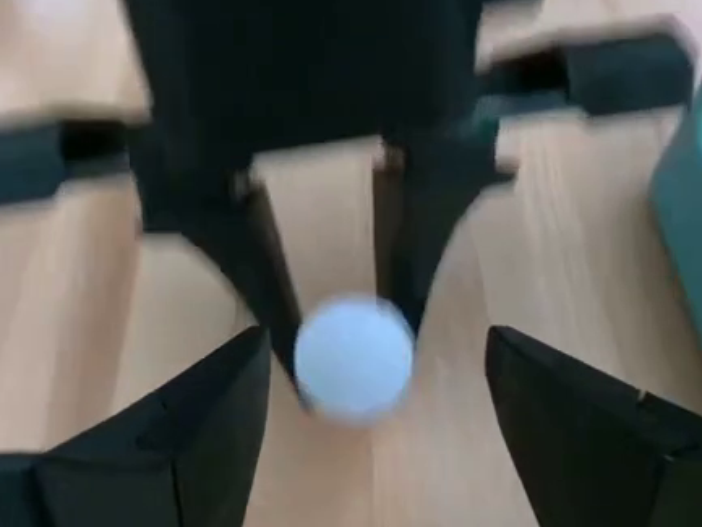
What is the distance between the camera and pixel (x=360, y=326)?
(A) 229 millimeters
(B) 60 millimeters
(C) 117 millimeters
C
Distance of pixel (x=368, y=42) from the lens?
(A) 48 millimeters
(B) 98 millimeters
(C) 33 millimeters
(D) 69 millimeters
D
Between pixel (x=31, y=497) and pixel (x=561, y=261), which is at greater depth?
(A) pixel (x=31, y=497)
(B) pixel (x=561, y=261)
B
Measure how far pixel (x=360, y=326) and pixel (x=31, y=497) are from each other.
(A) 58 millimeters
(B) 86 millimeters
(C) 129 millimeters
B
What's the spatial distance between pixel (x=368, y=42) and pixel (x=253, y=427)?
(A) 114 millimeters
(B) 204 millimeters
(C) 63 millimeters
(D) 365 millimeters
C
